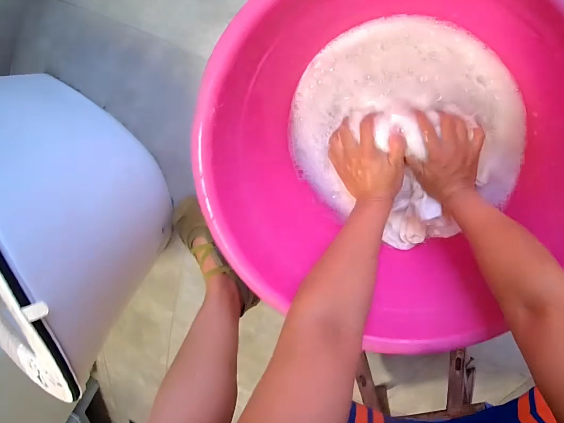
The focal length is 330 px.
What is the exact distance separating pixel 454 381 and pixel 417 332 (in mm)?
230

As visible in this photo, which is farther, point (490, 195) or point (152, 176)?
point (152, 176)

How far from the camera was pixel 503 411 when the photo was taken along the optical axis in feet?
1.060

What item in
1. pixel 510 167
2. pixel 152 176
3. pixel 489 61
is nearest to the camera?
pixel 489 61

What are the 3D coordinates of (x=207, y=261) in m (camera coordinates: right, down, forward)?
(-0.139, 0.089, 0.579)

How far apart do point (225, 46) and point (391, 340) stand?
389 mm

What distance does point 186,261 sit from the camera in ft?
2.269

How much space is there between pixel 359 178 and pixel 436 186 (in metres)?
0.108

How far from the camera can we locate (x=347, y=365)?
26.3cm

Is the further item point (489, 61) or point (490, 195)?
point (490, 195)

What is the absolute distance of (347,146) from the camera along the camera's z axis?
431 mm

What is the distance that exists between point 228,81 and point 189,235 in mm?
367

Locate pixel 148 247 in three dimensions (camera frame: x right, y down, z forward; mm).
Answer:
(-247, 62, 560)

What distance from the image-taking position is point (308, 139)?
0.483m

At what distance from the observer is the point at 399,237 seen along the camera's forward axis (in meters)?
0.495

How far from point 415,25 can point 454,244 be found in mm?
347

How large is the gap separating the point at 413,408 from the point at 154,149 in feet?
2.826

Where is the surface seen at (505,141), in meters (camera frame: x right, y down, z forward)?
(0.322, -0.108, 0.390)

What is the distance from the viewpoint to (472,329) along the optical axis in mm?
349

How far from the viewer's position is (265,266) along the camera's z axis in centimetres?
40.0

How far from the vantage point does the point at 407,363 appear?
0.692 m

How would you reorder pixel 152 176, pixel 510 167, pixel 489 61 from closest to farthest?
pixel 489 61 < pixel 510 167 < pixel 152 176
